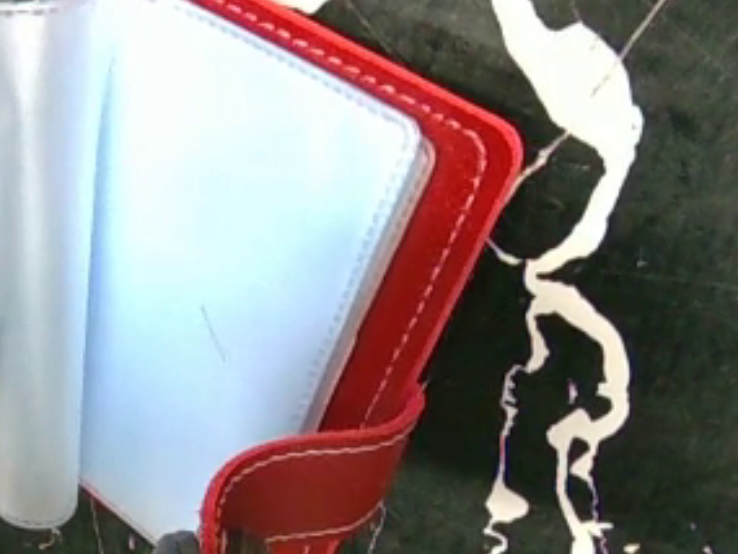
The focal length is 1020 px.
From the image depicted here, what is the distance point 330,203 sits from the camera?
16.1 cm

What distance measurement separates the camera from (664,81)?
149mm

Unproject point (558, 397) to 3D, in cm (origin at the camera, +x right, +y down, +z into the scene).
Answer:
(3.0, 2.0, 16.8)

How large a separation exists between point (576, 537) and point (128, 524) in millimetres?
92

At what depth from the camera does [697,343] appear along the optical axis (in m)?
0.159

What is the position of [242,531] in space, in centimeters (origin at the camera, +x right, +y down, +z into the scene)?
(-1.8, 3.6, 13.8)

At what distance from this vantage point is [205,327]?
172 millimetres

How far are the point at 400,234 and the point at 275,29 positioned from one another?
3.6 cm

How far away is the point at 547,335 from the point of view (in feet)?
0.544

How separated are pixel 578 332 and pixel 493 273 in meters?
0.016

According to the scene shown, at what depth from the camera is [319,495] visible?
0.485ft

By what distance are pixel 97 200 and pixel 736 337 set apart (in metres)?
0.104

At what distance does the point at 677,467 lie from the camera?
6.55 inches

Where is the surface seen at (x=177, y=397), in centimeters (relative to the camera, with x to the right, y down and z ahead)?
(-3.4, 2.1, 17.8)

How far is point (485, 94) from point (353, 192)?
0.024m

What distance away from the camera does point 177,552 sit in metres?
0.127

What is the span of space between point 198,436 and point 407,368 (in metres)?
0.041

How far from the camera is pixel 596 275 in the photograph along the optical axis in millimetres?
161
